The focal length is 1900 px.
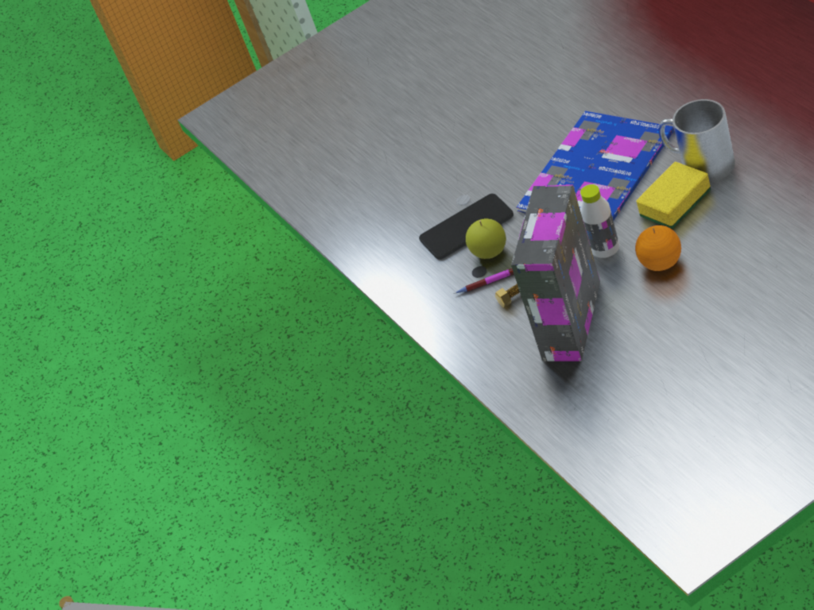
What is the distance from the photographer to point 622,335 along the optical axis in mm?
2903

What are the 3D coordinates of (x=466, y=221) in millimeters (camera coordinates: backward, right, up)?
(-3171, 99, 140)

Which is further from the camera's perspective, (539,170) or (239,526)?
(239,526)

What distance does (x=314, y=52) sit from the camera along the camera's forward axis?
3.64m

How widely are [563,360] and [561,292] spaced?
148mm

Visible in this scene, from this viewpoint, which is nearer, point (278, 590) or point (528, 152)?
point (528, 152)

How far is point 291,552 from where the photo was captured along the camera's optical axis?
3726mm

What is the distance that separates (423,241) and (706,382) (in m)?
0.60

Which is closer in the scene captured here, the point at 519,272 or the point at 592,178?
the point at 519,272

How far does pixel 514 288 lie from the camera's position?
3.01m

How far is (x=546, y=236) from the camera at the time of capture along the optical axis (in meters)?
2.79

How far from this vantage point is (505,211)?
3161mm

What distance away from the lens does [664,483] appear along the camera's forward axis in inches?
105.54

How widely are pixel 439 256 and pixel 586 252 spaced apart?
1.002 feet

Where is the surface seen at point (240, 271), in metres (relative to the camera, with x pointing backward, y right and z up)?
(-4.360, -0.382, 0.078)

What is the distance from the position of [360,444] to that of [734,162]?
1.13m

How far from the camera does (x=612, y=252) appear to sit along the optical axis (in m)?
3.03
